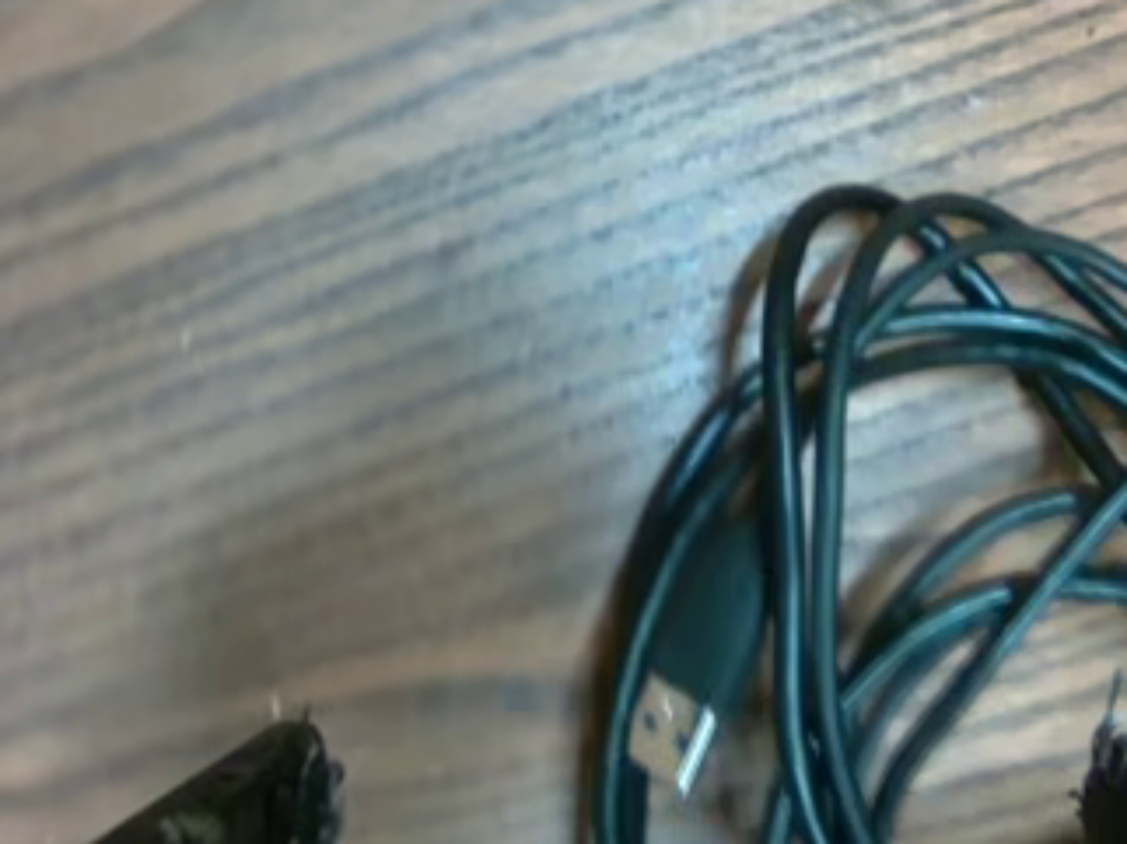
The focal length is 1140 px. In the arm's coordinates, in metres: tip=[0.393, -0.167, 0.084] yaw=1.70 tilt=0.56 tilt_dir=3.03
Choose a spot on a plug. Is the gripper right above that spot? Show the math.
Plug: pixel (677, 712)
Spot straight below the gripper: (644, 658)
Offset right in the image: about 0.005 m
Offset up in the image: about -0.009 m
Image right, in the arm's axes = (cos(yaw), sin(yaw)) = (cos(1.70), sin(1.70)) = (-0.129, 0.992)
Image up, in the arm's axes = (-sin(yaw), cos(yaw)) = (-0.992, -0.129)
Move = offset right * image right + offset up * image up = 0.005 * (-0.129, 0.992) + (-0.009) * (-0.992, -0.129) = (0.008, 0.006) m
Goal = tip + move = (0.393, -0.167) + (0.008, 0.006) = (0.401, -0.161) m
Distance to move = sqrt(0.008^2 + 0.006^2) = 0.010 m
Lined up (within 0.02 m)? 0.010 < 0.02, so yes
